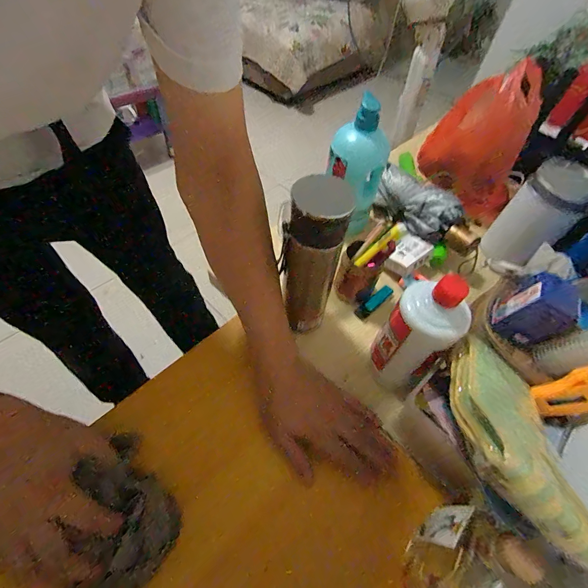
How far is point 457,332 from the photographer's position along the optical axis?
1.120ft

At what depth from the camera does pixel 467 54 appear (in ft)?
3.304

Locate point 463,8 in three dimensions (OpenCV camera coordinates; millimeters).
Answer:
(472, -797, 901)

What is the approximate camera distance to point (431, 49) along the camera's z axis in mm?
1043

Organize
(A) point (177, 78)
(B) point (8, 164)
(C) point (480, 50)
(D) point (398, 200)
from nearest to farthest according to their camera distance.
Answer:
(A) point (177, 78)
(B) point (8, 164)
(D) point (398, 200)
(C) point (480, 50)

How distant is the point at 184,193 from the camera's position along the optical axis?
0.355 m

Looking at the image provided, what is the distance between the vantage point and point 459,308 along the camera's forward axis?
0.348 m

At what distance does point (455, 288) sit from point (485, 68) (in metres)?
1.011

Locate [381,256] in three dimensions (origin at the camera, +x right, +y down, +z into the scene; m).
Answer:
(0.119, -0.051, 0.438)

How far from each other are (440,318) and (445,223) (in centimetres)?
28.0

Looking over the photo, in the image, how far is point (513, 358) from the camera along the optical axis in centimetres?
37.6

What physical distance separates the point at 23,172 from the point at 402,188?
584 mm

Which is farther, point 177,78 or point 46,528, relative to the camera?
point 46,528

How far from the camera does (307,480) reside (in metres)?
0.387

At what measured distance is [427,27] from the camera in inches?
40.15

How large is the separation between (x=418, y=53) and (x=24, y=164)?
120.4 centimetres

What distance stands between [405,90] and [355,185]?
3.123 feet

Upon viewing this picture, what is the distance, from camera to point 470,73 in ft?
3.378

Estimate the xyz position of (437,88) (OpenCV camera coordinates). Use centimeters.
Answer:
(50.2, -71.6, 112.7)

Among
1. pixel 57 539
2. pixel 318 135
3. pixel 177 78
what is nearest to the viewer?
pixel 177 78

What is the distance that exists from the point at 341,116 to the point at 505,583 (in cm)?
59.6

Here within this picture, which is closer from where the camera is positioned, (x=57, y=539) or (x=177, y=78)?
(x=177, y=78)

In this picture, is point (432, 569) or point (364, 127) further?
point (364, 127)
